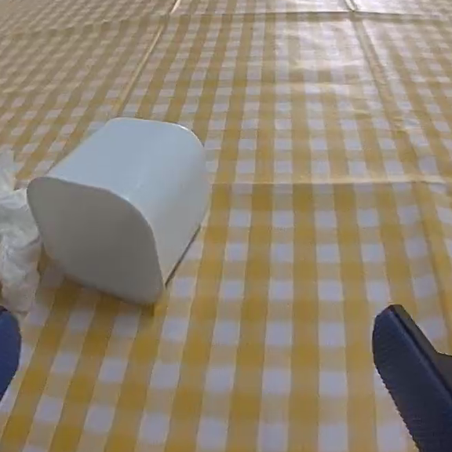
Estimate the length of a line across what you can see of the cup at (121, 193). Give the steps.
True size ≈ 8.1 cm
Opposite edges: (73, 279), (162, 121)
Size in the image = sqrt((162 - 73)^2 + (279 - 121)^2) = 181 px
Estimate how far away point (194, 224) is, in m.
0.22
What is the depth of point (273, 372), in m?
0.18
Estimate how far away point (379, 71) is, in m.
0.35
